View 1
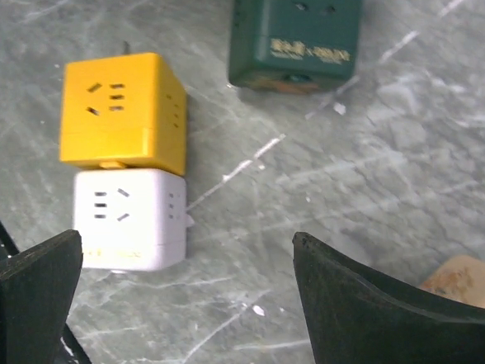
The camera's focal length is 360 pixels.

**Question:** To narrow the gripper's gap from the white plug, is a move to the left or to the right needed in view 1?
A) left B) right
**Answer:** A)

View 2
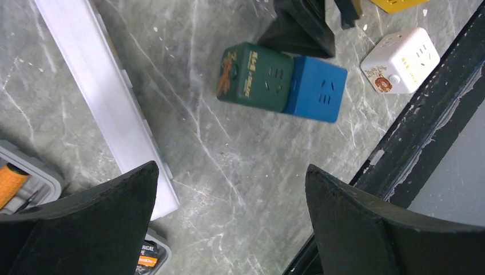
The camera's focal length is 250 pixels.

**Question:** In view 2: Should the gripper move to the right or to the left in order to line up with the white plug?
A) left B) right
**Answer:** B)

